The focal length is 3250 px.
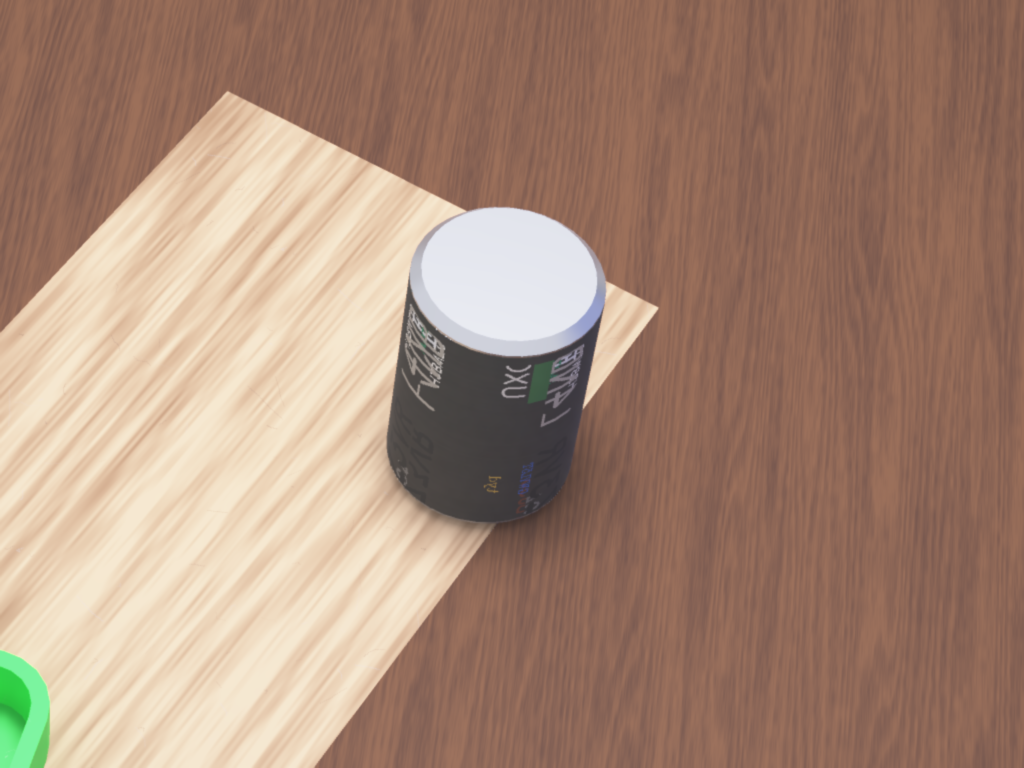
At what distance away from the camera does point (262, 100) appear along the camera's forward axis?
55.38 inches

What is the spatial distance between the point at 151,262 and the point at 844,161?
0.31 meters

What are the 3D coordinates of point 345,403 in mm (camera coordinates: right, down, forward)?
(-67, 8, 1304)

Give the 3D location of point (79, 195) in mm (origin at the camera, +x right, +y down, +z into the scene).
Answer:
(-181, -79, 1359)

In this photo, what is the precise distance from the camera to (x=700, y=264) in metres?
1.38

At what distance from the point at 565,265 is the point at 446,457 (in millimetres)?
89

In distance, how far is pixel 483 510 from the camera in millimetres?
1262

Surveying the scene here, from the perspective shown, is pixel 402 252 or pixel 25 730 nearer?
pixel 25 730

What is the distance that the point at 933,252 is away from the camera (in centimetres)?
139.5

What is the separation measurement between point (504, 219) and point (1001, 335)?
256 millimetres

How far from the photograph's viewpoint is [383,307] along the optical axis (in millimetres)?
1339

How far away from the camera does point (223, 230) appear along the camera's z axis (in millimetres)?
1356

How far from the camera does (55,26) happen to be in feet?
4.66

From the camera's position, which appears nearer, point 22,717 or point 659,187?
point 22,717

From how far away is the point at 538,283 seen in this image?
47.61 inches

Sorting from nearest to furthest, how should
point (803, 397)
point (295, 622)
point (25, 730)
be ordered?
point (25, 730), point (295, 622), point (803, 397)

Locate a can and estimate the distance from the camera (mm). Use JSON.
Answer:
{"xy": [493, 363], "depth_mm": 1194}

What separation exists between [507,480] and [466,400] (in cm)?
5.0
